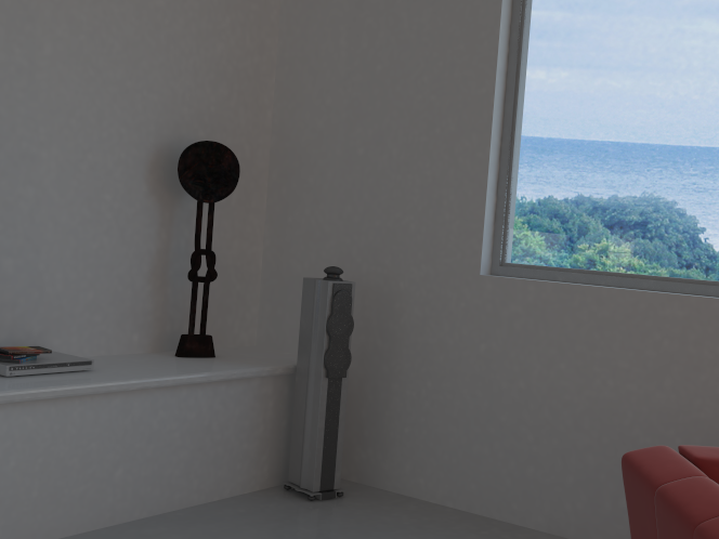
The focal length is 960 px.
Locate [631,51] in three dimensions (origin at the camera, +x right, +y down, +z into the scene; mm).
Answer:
(1282, -1027, 4470)

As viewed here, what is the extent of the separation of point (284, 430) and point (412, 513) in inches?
32.7

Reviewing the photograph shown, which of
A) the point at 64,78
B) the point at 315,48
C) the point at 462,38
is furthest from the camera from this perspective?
the point at 315,48

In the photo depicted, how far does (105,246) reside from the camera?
4.84 metres

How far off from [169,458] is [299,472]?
751 mm

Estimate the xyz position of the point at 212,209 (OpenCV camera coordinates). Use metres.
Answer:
(-0.76, -0.31, 5.07)

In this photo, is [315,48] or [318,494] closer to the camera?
[318,494]

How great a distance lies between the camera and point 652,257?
4388 millimetres

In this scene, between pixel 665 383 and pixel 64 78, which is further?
pixel 64 78

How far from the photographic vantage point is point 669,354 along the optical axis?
420cm

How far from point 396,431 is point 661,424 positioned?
1.46 metres

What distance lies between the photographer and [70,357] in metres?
4.39

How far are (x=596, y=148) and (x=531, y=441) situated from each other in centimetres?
145

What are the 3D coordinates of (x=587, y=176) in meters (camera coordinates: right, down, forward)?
(1.10, -0.45, 4.59)

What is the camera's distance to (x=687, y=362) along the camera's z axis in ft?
13.6

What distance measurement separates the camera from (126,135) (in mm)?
4884

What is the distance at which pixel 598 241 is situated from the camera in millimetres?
4551

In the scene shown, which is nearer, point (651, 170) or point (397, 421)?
point (651, 170)

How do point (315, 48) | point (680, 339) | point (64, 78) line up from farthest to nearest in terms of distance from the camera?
1. point (315, 48)
2. point (64, 78)
3. point (680, 339)

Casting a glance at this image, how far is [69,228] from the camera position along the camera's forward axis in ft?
15.3

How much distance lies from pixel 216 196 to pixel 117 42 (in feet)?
2.93

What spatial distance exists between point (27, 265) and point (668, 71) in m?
3.08

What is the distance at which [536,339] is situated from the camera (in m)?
4.60
